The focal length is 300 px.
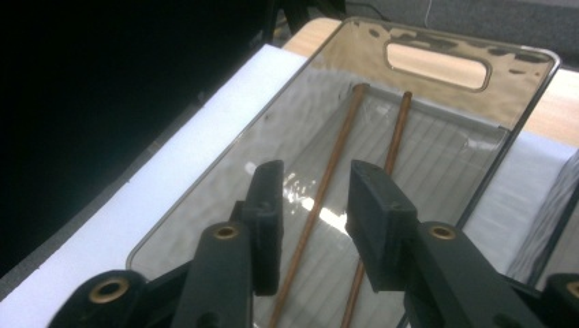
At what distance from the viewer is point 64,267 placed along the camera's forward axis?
0.303m

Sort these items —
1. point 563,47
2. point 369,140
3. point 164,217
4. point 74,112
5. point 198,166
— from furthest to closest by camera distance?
point 563,47 > point 74,112 > point 198,166 > point 369,140 > point 164,217

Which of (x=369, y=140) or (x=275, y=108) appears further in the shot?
(x=369, y=140)

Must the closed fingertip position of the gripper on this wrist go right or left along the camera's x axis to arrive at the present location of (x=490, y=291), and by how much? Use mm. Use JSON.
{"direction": "right", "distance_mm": 26}

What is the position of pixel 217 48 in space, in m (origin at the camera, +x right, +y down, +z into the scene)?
(-0.284, -0.461, 1.183)

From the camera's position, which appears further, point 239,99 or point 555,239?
point 239,99

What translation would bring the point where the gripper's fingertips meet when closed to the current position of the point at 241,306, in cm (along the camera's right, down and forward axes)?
(-1.7, 1.7, -6.3)

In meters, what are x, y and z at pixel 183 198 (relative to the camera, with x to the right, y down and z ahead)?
(-0.074, 0.024, 0.208)

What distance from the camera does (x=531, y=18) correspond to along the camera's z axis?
46.09 inches

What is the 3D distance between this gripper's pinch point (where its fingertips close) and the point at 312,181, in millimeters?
157

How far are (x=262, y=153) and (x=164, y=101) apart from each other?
1.015 metres

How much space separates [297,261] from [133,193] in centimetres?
21.0

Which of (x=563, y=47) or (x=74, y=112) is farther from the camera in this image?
(x=563, y=47)

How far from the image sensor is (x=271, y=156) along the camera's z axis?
10.29 inches

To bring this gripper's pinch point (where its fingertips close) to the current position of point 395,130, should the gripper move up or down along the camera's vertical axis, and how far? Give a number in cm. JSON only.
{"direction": "up", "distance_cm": 3.7}

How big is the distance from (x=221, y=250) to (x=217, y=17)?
1220 mm

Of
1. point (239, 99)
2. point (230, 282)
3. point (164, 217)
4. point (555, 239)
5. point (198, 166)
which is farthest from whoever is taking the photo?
point (239, 99)

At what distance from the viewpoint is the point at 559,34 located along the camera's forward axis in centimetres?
109.4

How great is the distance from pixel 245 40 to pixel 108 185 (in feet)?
2.655

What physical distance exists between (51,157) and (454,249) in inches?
46.29

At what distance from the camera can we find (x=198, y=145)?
1.126 ft

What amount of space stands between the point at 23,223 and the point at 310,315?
47.85 inches

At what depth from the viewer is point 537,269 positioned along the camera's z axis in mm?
107

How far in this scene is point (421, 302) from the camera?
0.064m

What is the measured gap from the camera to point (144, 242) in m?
0.196

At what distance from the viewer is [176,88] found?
113.7cm

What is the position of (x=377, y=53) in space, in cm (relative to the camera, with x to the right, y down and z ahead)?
(8.1, -10.0, 27.0)
